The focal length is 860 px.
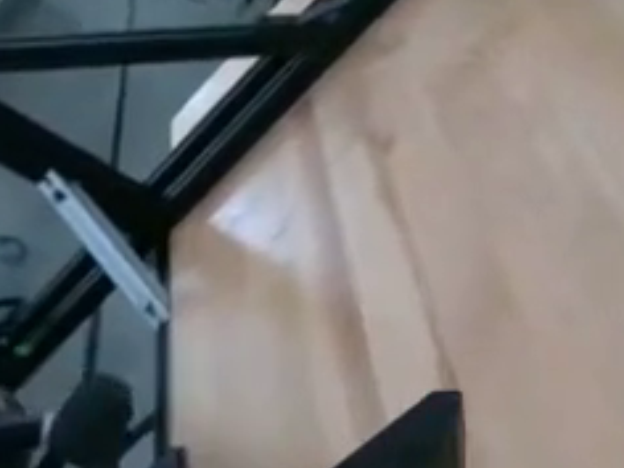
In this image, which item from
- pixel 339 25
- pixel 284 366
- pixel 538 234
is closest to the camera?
pixel 538 234

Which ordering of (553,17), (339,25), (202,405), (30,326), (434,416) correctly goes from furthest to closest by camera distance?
(30,326)
(339,25)
(202,405)
(553,17)
(434,416)

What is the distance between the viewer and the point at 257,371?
21.35 inches

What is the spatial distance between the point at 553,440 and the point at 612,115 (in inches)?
6.43

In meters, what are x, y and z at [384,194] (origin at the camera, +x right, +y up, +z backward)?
(0.045, 0.024, -0.524)

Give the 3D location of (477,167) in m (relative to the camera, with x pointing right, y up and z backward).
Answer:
(0.091, 0.036, -0.465)

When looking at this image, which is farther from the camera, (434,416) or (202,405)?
(202,405)

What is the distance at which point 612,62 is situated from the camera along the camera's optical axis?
0.417 m

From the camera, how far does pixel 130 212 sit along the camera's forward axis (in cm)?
74.0

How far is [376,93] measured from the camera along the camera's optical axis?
59.3 cm

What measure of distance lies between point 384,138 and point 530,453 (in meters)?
0.266

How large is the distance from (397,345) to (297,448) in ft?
0.272

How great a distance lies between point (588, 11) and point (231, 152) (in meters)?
0.341

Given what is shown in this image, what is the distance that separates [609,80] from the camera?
412 millimetres

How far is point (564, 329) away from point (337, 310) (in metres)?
0.174

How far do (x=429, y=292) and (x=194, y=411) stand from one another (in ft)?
0.686

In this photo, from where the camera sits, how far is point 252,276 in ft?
1.993

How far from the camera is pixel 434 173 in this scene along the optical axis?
1.621 ft

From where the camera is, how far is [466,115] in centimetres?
49.7

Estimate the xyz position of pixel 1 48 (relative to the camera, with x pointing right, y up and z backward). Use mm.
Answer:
(-206, 126, -657)

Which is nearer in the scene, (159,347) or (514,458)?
(514,458)

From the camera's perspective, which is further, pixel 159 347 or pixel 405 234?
pixel 159 347

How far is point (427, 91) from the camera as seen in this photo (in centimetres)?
54.2
